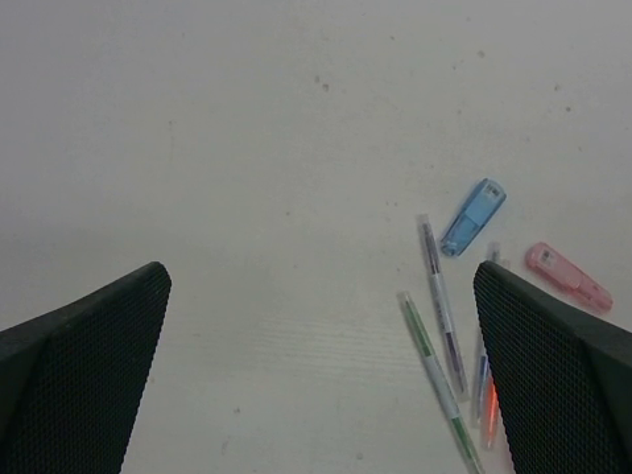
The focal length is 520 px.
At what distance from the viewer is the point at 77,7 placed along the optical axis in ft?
1.479

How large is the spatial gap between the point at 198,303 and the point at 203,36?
0.245m

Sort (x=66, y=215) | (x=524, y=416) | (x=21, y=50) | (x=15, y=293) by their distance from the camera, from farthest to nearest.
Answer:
(x=21, y=50)
(x=66, y=215)
(x=15, y=293)
(x=524, y=416)

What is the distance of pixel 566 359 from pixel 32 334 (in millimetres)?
96

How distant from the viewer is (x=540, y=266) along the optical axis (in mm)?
440

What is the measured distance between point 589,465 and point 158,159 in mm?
389

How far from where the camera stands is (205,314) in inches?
15.15

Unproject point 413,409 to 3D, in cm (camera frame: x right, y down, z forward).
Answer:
(7.4, 13.0, 38.9)

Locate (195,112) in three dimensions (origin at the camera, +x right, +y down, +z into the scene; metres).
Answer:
(-0.102, -0.106, 0.438)

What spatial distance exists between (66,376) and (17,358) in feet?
0.050

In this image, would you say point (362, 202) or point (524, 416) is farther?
point (362, 202)

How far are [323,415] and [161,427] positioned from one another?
11.1cm

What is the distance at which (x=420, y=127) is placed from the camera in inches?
18.75

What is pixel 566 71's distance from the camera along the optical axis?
53.7cm

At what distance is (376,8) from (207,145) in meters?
0.237

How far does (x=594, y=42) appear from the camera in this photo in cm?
56.1

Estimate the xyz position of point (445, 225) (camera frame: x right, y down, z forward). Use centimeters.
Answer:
(11.3, -1.1, 44.6)

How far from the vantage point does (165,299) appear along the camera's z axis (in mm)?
153

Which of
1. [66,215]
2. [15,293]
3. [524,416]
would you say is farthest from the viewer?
[66,215]

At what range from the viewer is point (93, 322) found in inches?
4.29

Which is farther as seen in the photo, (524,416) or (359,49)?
(359,49)

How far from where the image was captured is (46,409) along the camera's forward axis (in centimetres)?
9.3

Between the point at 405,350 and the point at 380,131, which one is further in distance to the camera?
the point at 380,131
